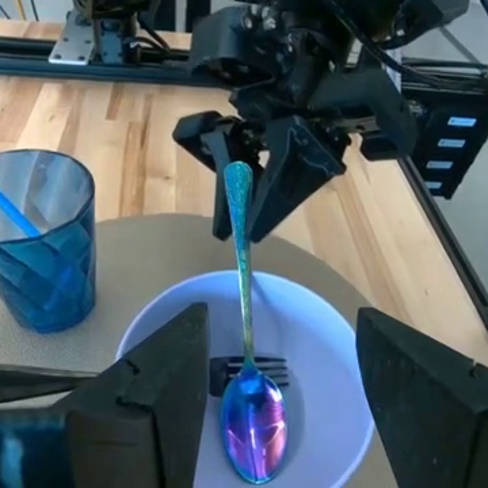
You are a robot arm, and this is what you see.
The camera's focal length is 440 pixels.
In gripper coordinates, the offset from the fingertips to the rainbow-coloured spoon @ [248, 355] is eleven millimetres left, one hundred thirteen millimetres down and one hundred fifty-five millimetres forward.
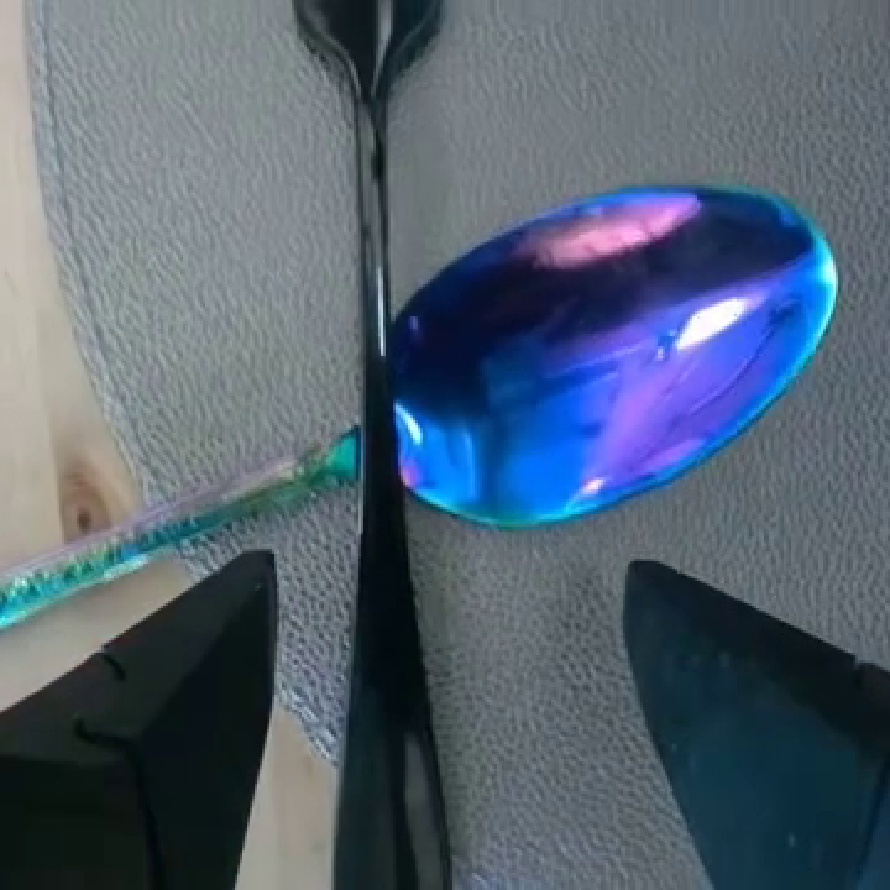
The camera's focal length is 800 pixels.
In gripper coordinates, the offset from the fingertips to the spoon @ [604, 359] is eighteen millimetres right, thirty-one millimetres up and five millimetres forward.
